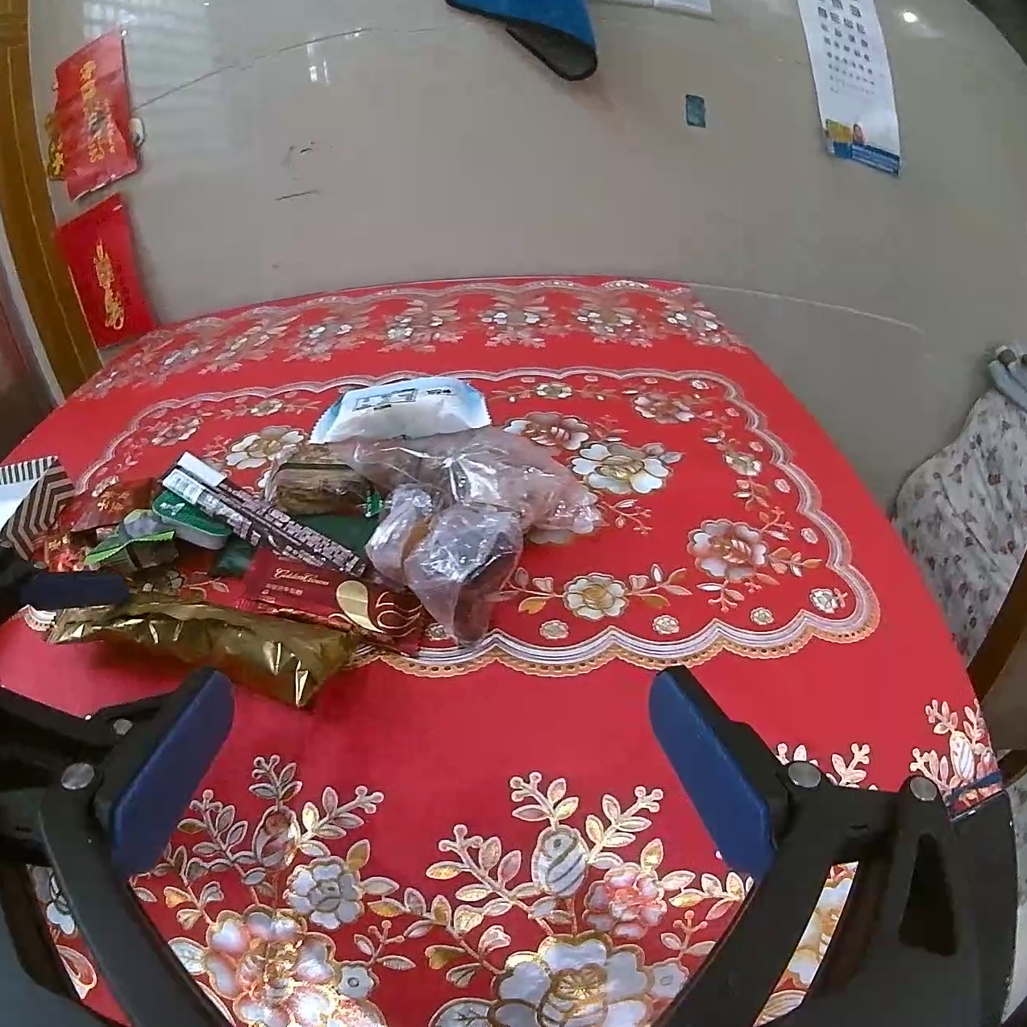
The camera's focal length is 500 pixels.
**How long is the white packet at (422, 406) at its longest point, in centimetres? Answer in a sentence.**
From one end to the other, the white packet at (422, 406) is roughly 8.6 cm.

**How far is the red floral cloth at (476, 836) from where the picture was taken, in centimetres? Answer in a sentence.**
The red floral cloth at (476, 836) sits 14.9 cm from the camera.

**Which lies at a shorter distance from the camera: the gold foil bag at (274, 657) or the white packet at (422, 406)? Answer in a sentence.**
Looking at the gold foil bag at (274, 657) and the white packet at (422, 406), the camera sits closer to the gold foil bag.

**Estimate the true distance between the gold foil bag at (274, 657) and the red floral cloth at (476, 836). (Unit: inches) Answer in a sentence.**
The gold foil bag at (274, 657) and the red floral cloth at (476, 836) sit about 4.0 in from each other.

